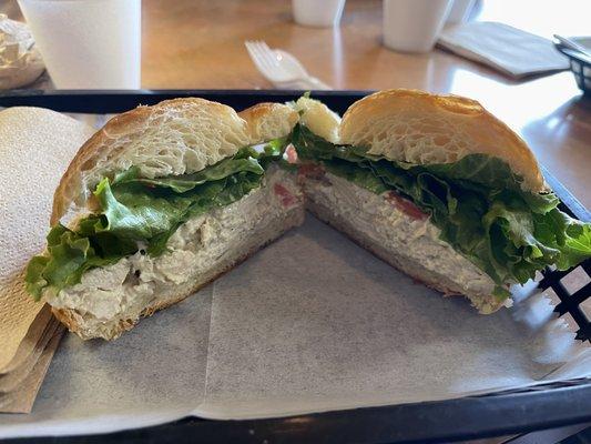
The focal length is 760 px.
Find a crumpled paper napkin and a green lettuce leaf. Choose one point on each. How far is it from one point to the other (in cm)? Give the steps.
Crumpled paper napkin: pixel (503, 48), depth ~ 69.3 cm
Green lettuce leaf: pixel (143, 214), depth ~ 36.8 cm
Gap across the image ~ 30.4 cm
Depth gap = 69.3 - 36.8 = 32.5 cm
Straight-line distance = sqrt(gap across the image**2 + depth gap**2) = sqrt(30.4**2 + 32.5**2) = 44.5 cm
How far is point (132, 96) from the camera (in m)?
0.495
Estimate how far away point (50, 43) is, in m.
0.494
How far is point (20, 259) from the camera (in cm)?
37.7
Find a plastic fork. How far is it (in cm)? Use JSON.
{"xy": [282, 68], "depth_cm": 59.0}
